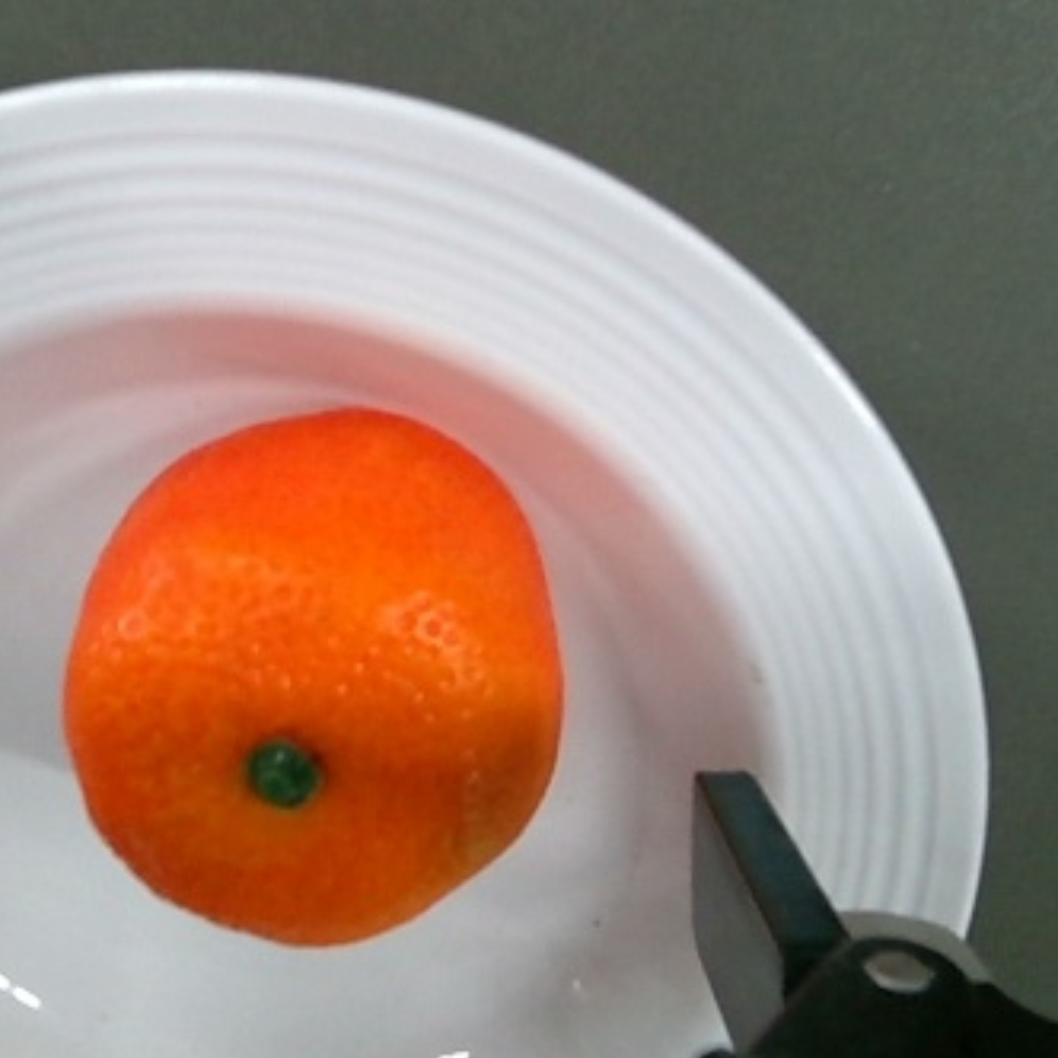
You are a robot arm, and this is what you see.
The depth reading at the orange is 14 cm.
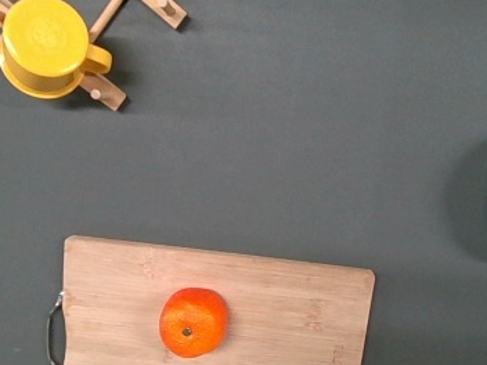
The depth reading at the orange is 52 cm.
